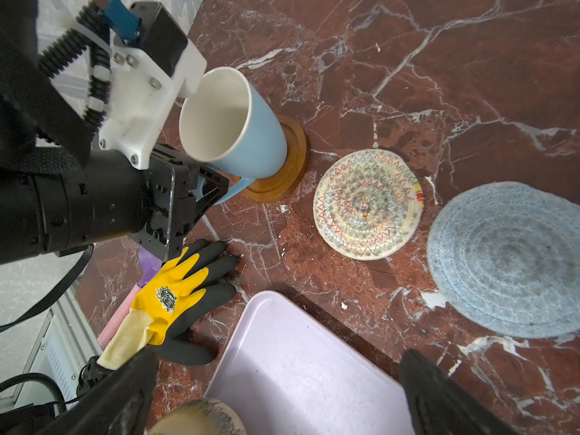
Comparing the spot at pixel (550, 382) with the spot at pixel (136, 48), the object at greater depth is the spot at pixel (550, 382).
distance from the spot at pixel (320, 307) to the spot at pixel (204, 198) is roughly 0.16 m
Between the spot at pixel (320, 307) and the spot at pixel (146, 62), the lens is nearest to the spot at pixel (146, 62).
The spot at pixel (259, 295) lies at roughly 0.28 m from the camera.
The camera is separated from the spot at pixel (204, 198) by 0.24 m.
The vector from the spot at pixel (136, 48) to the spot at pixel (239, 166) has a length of 0.12 m.
